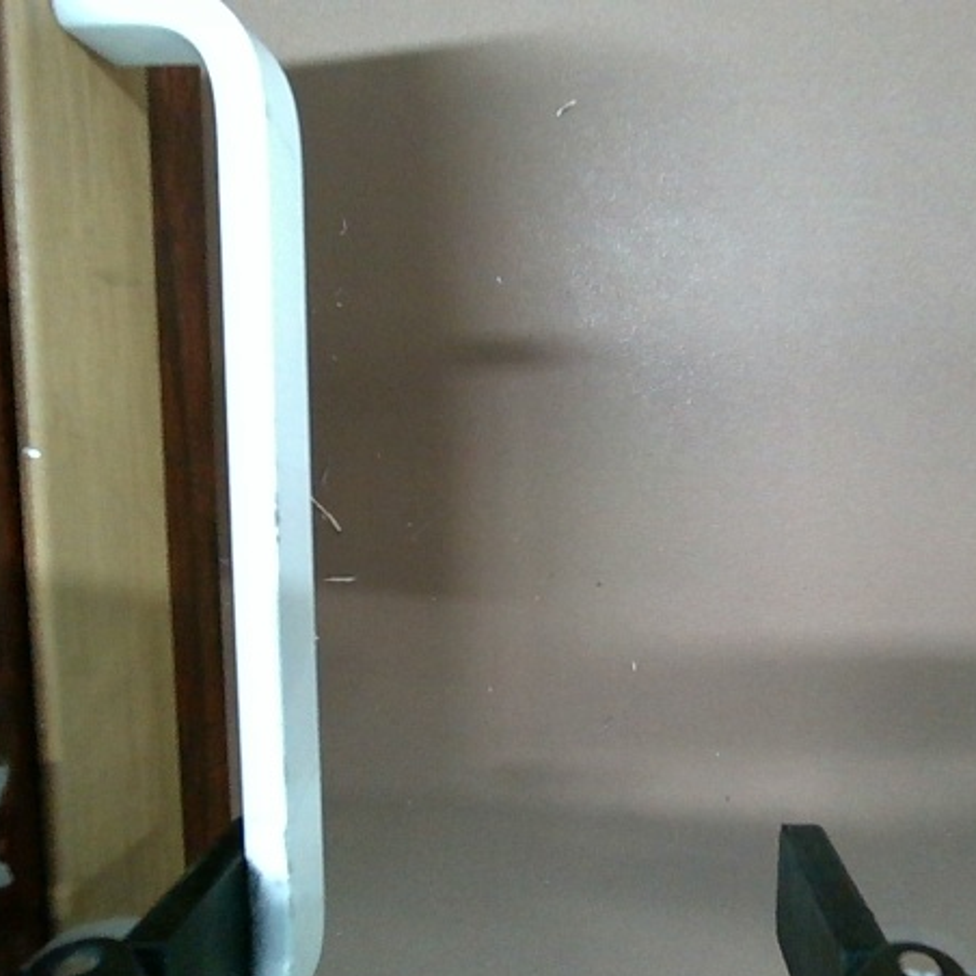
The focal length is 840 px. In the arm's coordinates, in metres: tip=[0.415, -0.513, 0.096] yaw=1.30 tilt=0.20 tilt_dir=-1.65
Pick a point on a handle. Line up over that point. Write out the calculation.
Handle: pixel (275, 543)
Where the gripper would land: (619, 680)
Error right in the image: about -0.028 m
Error up in the image: about 0.065 m
Image right, in the arm's axes = (cos(yaw), sin(yaw)) = (cos(1.30), sin(1.30)) = (0.267, 0.964)
Image up, in the arm's axes = (-sin(yaw), cos(yaw)) = (-0.964, 0.267)
Move = error right * image right + error up * image up = -0.028 * (0.267, 0.964) + 0.065 * (-0.964, 0.267) = (-0.070, -0.010) m
Target = tip + move = (0.415, -0.513) + (-0.070, -0.010) = (0.345, -0.523) m
Distance to move = sqrt((-0.070)^2 + (-0.010)^2) = 0.071 m
Lined up to begin with (within 0.02 m)? 0.071 >= 0.02, so no
